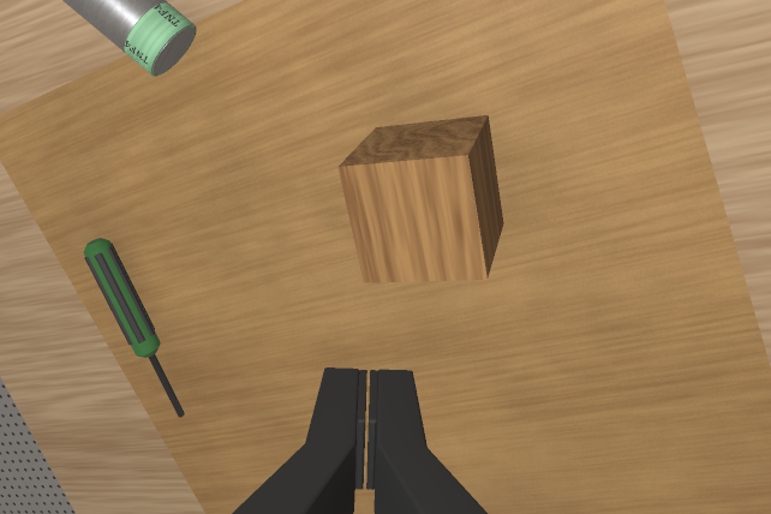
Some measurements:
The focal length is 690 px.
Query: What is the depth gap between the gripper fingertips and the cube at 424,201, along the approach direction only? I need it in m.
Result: 0.076 m.
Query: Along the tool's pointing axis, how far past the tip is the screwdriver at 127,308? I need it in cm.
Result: 15.1 cm.
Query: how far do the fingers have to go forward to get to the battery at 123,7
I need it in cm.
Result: 12.8 cm.
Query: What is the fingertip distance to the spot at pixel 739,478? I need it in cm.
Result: 20.5 cm.
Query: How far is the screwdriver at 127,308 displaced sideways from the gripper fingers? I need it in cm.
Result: 12.0 cm left.
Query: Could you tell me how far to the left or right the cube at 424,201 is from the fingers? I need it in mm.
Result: 17 mm right.
